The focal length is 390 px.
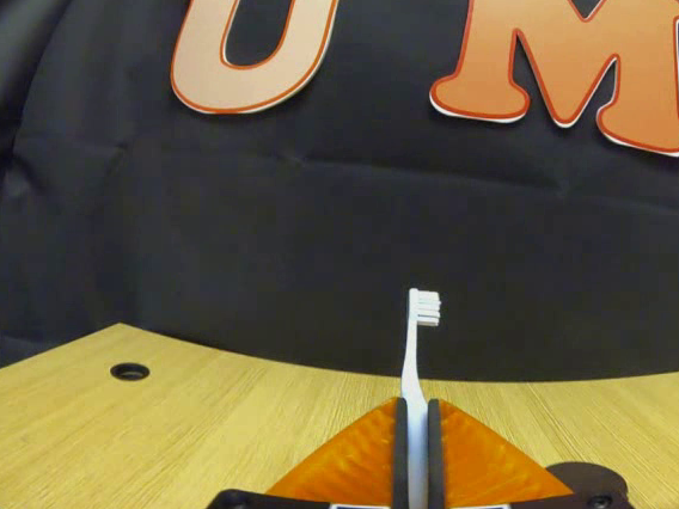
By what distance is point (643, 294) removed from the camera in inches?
17.13

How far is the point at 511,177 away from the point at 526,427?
0.358 m

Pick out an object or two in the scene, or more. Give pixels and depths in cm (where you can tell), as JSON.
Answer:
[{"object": "dark round coaster", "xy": [589, 479], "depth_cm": 25.3}, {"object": "wooden table", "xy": [171, 440], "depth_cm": 33.9}, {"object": "white toothbrush", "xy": [410, 356]}]

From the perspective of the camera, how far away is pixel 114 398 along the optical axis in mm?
396

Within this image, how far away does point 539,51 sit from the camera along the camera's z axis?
1.225ft

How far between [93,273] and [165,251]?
187mm

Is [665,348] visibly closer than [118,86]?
Yes

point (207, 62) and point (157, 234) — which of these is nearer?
point (207, 62)

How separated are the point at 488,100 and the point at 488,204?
0.496ft

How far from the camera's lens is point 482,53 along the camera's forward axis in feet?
1.295

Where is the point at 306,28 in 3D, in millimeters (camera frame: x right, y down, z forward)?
(-61, -348, 440)

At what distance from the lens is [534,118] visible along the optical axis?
40.5 centimetres

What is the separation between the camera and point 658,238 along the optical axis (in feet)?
1.345

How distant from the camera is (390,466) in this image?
92 millimetres

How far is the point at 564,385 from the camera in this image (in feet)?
1.565

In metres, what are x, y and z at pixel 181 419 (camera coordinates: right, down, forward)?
(-0.193, 0.217, 0.382)

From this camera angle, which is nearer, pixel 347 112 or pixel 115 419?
pixel 115 419

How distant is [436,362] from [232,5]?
2.275 ft
